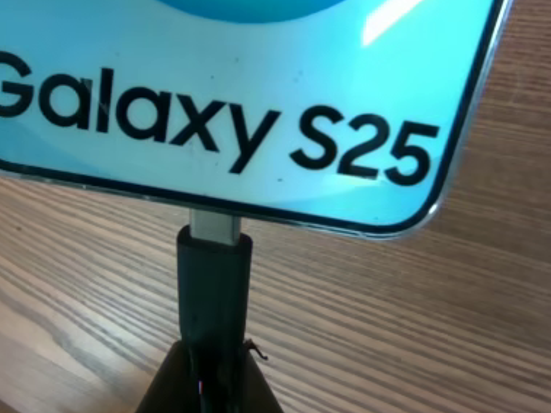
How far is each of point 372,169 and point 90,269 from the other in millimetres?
346

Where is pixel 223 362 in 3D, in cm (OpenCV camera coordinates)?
(-1.0, 2.8, 8.5)

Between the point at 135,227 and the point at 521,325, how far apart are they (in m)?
0.250

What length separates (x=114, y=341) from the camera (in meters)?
0.359

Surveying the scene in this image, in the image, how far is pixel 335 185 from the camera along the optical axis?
6.5 centimetres

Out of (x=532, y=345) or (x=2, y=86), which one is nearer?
(x=2, y=86)

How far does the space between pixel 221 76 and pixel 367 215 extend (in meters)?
0.027

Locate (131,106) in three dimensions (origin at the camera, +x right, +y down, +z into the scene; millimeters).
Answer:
(-19, -13, 60)

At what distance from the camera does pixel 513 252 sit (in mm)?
262

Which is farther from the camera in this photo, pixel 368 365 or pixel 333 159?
pixel 368 365

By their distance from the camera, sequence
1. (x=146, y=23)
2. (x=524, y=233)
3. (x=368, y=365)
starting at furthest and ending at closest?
(x=368, y=365), (x=524, y=233), (x=146, y=23)

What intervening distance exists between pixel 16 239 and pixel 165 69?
0.404 m

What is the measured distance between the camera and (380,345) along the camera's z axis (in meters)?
0.288

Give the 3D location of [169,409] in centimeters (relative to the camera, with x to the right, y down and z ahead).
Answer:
(-1.5, 2.8, 6.5)

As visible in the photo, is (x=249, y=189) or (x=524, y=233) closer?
(x=249, y=189)

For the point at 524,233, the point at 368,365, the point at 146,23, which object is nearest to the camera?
the point at 146,23

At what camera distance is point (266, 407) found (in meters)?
0.066

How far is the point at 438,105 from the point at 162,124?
0.035 metres

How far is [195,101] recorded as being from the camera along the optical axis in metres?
0.060

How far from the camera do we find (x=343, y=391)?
0.296m

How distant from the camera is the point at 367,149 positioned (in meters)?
0.064

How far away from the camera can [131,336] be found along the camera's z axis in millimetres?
353
